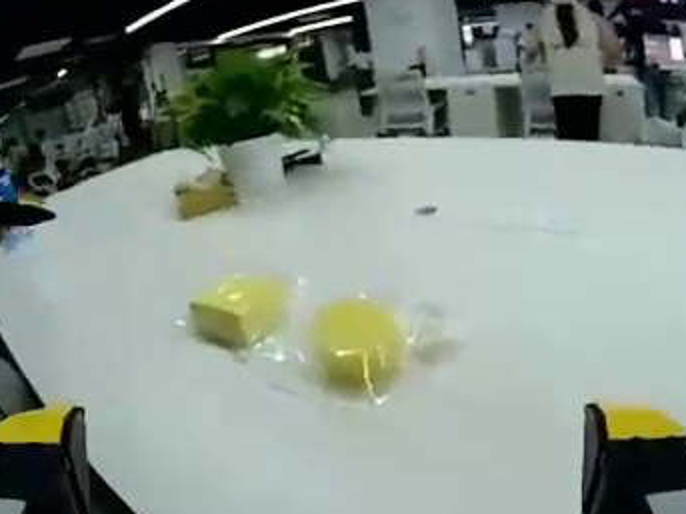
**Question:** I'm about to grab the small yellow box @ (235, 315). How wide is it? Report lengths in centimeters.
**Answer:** 10.6

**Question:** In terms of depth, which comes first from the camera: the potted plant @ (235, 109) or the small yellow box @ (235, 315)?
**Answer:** small yellow box

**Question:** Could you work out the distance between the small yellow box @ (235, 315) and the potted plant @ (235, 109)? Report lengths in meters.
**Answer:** 0.570

